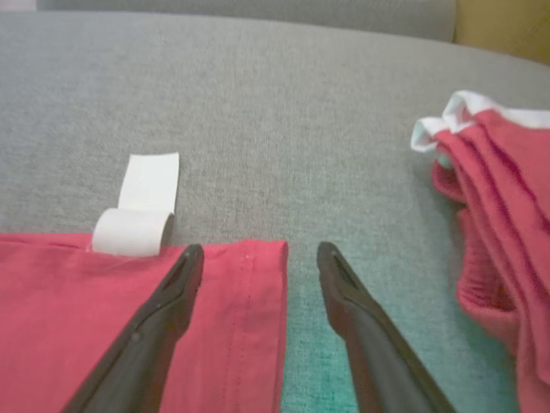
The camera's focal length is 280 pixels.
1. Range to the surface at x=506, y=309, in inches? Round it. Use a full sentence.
Relative to the camera, the surface at x=506, y=309 sits at a depth of 4 in.
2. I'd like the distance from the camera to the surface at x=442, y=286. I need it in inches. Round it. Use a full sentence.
The surface at x=442, y=286 sits 5 in from the camera.
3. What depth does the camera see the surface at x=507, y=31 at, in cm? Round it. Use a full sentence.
Along the camera's viewing axis, the surface at x=507, y=31 is 34 cm out.
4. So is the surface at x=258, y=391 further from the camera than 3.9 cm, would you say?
yes
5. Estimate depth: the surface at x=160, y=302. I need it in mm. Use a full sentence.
The distance from the camera to the surface at x=160, y=302 is 75 mm.
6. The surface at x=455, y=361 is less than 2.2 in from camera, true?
no
